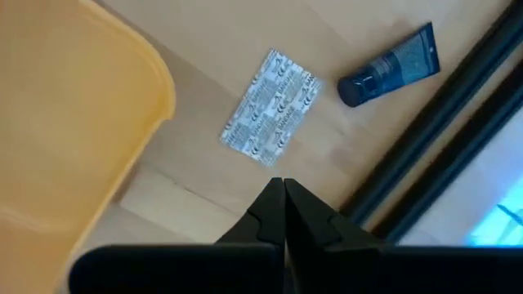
Query: Determine whether the dark tube @ 391,66 is wider than 2.2 cm. Reply YES or NO.
Result: YES
Query: The dark tube @ 391,66 length? [centimeters] No need to be exact. Reply in plain English.
Result: It's about 10 cm long.
Query: how far apart the dark tube @ 391,66 and the printed sachet @ 270,118
[centimeters] No need to be exact. Reply in plain English.
Result: Roughly 11 cm.
Query: depth from camera for the printed sachet @ 270,118
[centimeters] No need to be exact. Reply in plain English.
Result: It's about 24 cm away.
